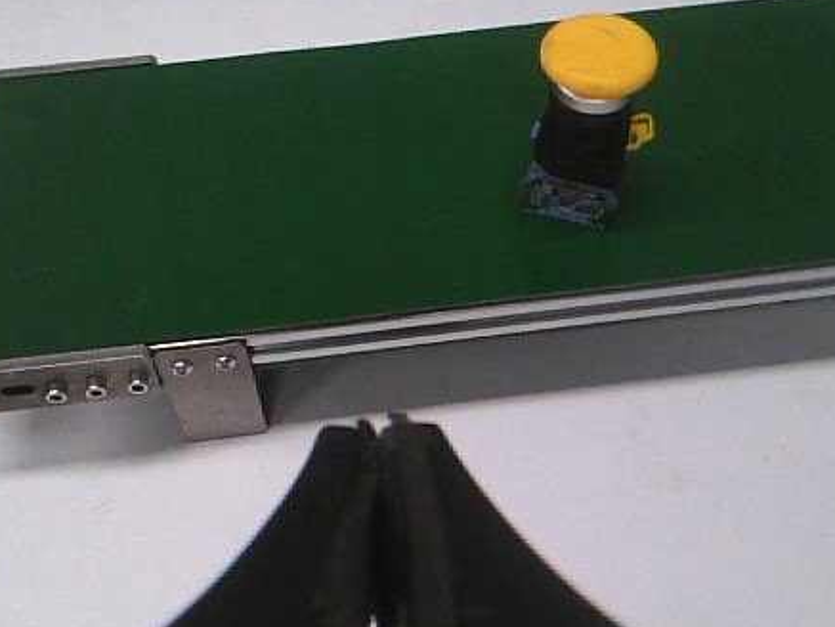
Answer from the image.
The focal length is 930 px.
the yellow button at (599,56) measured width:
39 mm.
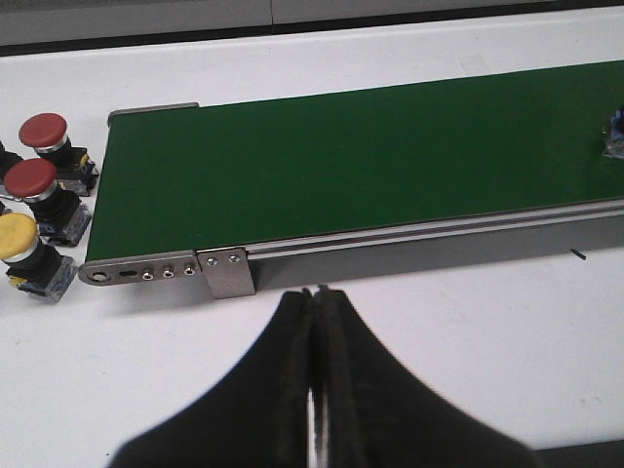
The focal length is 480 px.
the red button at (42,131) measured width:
37 mm.
